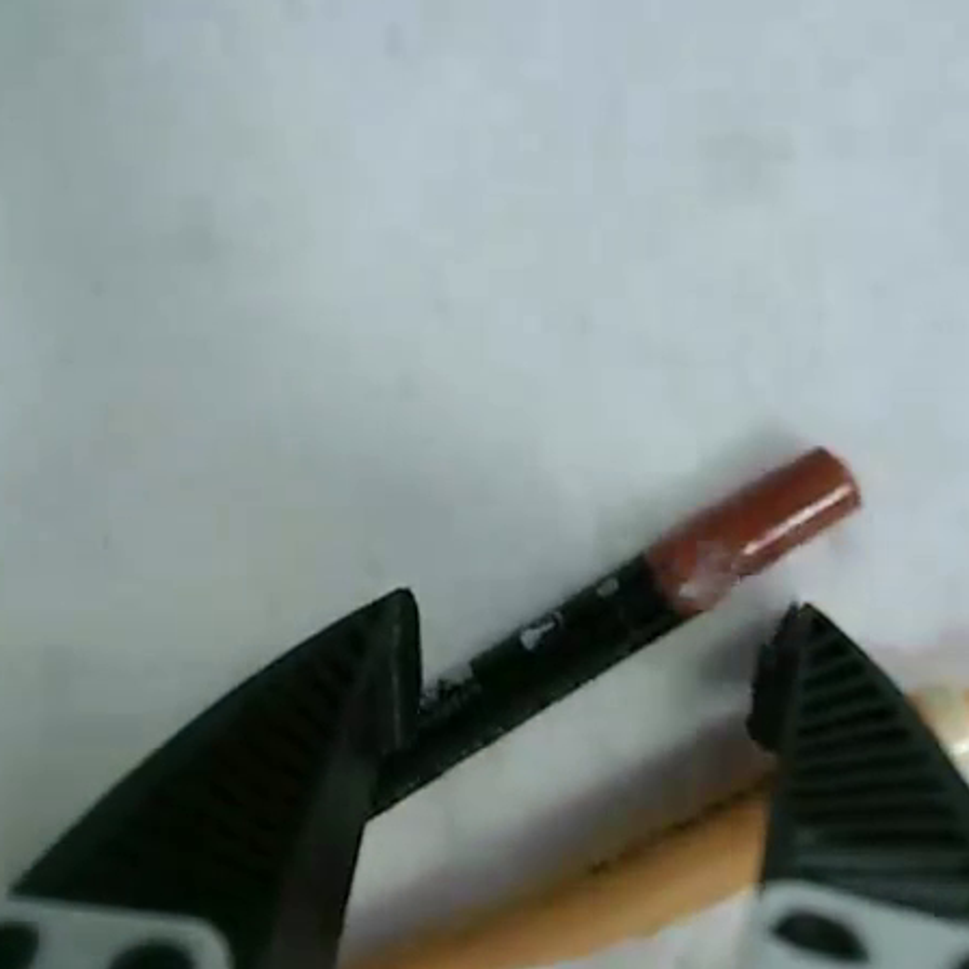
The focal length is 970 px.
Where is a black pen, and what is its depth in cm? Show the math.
Position in the image: (585, 619)
Opposite edges: (400, 756), (846, 467)
Apparent span = sqrt((846 - 400)^2 + (756 - 467)^2) = 531 px
True span ≈ 7.6 cm
Distance from the camera = focal length * true span / apparent span = 970 * 7.6 / 531 = 13.9 cm
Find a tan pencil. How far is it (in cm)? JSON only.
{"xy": [628, 907], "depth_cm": 13.7}
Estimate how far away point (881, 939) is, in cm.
7.9
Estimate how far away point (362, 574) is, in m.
0.148
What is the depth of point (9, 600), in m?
0.157
